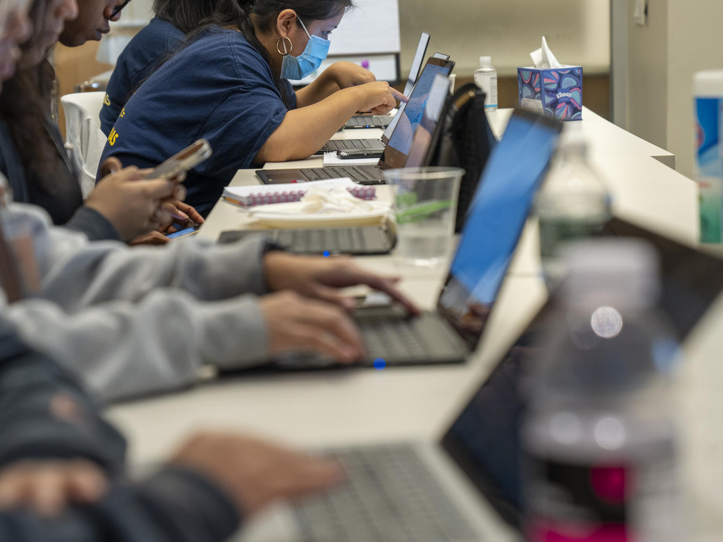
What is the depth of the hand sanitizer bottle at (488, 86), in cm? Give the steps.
Edges: (484, 56), (487, 110)
Actual span across the view ≈ 17.3 cm
Span in pixels = √((487 - 484)² + (110 - 56)²) = 54 px
Focal length ≈ 900 px
Depth = focal length · actual span / span in pixels = 900 · 17.3 / 54 = 288.3 cm
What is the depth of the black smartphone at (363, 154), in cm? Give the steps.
Edges: (336, 155), (383, 153)
Actual span across the view ≈ 12.4 cm
Span in pixels = √((383 - 336)² + (155 - 153)²) = 47 px
Depth = focal length · actual span / span in pixels = 900 · 12.4 / 47 = 237.4 cm
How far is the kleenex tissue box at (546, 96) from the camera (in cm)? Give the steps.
Edges: (518, 93), (582, 93)
Actual span across the view ≈ 19.3 cm
Span in pixels = 582 - 518 = 64 px
Depth = focal length · actual span / span in pixels = 900 · 19.3 / 64 = 271.4 cm
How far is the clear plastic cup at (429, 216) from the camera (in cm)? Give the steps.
Edges: (424, 166), (424, 266)
Actual span across the view ≈ 14.1 cm
Span in pixels = 266 - 166 = 100 px
Depth = focal length · actual span / span in pixels = 900 · 14.1 / 100 = 126.9 cm
